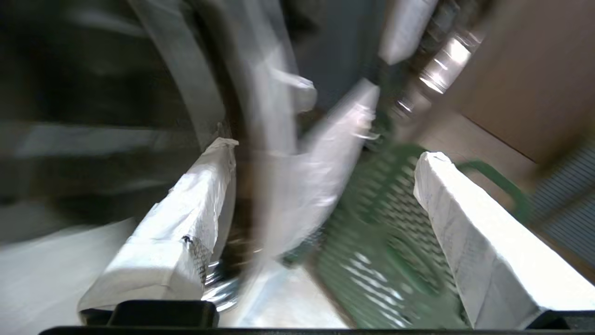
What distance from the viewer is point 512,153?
32.78 inches
